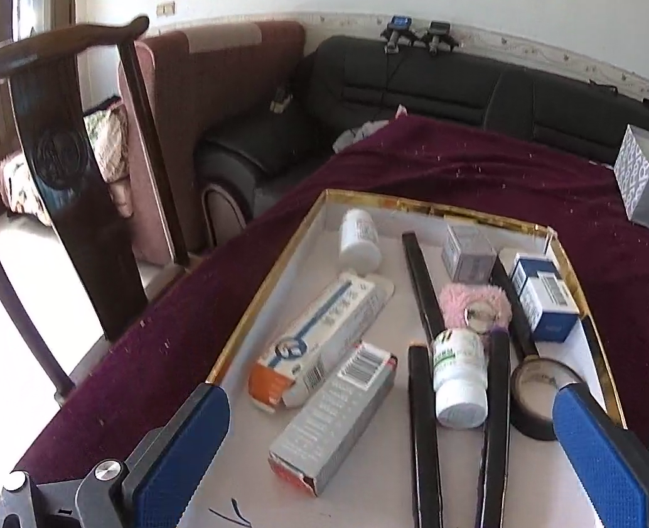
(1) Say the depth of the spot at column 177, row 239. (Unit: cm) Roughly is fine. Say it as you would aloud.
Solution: Seventy-four centimetres.
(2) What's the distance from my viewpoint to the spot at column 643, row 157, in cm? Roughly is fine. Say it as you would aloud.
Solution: Forty centimetres.
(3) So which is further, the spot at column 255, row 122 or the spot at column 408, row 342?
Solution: The spot at column 255, row 122.
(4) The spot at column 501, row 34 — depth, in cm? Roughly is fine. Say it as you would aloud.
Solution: One hundred thirty-four centimetres.
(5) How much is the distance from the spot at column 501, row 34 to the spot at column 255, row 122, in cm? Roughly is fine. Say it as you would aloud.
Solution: One hundred eleven centimetres.
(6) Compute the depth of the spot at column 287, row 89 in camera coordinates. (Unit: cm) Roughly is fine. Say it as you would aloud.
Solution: One hundred fifty-eight centimetres.
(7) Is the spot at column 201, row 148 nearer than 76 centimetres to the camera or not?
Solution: No.
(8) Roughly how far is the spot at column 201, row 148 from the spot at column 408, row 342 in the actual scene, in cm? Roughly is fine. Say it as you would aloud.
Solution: One hundred twenty-five centimetres.
